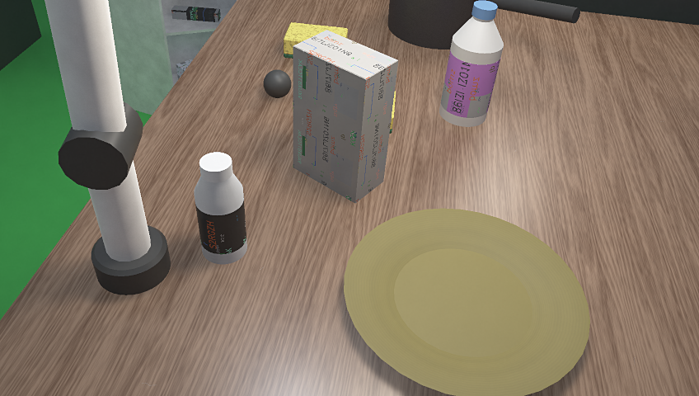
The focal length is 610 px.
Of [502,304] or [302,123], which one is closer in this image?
[502,304]

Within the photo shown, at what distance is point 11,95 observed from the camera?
8.287 ft

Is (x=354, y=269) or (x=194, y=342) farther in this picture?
(x=354, y=269)

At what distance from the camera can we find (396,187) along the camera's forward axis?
2.426 feet

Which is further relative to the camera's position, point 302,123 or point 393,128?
point 393,128

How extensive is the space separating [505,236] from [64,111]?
2.260 m

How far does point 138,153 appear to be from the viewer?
76.0cm

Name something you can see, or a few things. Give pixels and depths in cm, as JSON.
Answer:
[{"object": "box", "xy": [341, 113], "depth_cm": 65.1}, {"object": "bottle", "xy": [472, 68], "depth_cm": 79.0}, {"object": "ball", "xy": [277, 83], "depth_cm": 84.9}]

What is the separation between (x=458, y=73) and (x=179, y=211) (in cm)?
39.9

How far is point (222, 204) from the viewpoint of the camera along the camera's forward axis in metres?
0.577

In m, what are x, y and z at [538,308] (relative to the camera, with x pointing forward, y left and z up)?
(0.601, -0.187, -0.109)

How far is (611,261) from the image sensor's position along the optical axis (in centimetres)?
66.6

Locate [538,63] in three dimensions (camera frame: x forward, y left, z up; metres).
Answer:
(1.006, -0.313, 0.223)

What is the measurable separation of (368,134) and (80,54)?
31.1 cm

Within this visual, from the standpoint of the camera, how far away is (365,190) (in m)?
0.717

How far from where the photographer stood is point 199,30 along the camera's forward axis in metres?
2.437

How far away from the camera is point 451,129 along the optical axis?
2.766 feet

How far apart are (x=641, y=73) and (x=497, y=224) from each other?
20.08 inches
